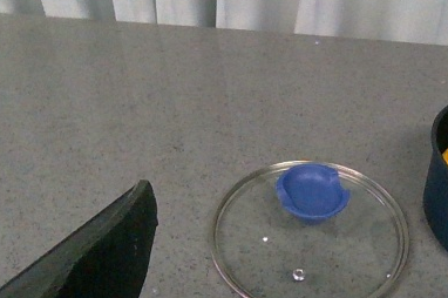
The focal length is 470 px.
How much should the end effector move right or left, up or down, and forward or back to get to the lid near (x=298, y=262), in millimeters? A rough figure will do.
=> left: 6, down: 231, forward: 185
